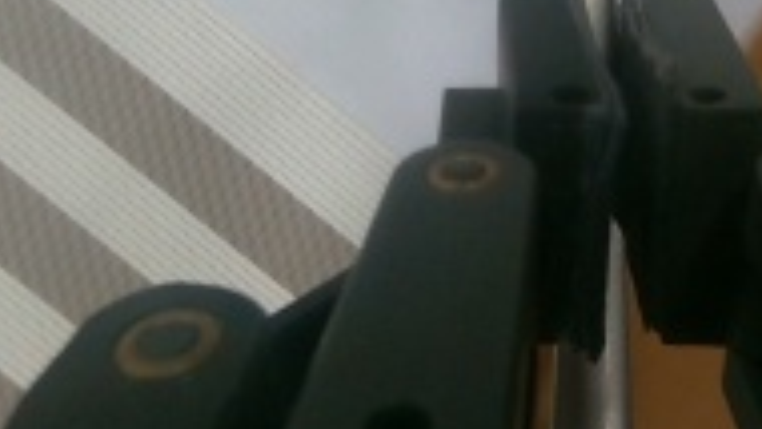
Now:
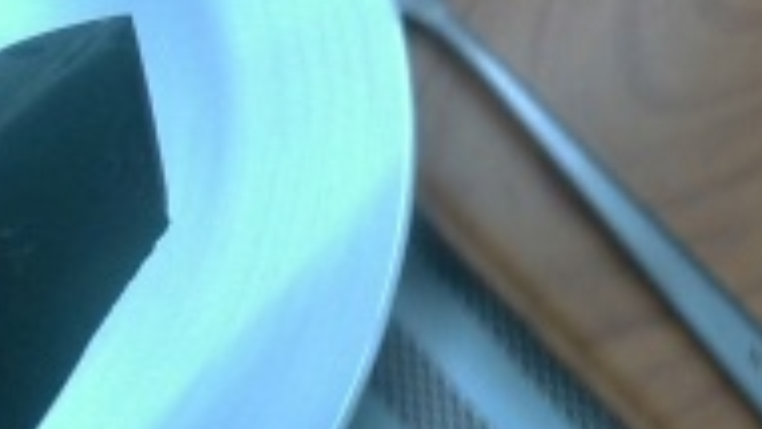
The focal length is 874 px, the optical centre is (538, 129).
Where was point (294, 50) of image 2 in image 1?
out of view
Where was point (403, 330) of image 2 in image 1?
out of view
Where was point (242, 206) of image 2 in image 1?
out of view
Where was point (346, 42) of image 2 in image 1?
out of view
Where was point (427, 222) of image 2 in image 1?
out of view
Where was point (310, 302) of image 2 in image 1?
out of view
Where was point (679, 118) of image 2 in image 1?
out of view
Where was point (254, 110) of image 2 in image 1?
out of view
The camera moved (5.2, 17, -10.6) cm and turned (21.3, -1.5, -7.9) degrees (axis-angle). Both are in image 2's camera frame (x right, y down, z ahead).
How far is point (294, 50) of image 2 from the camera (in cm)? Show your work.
In image 1: out of view, so can't triangulate
Depth by eye ~ 15.1 cm
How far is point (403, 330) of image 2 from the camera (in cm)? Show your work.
In image 1: out of view, so can't triangulate
Depth by eye ~ 16.2 cm
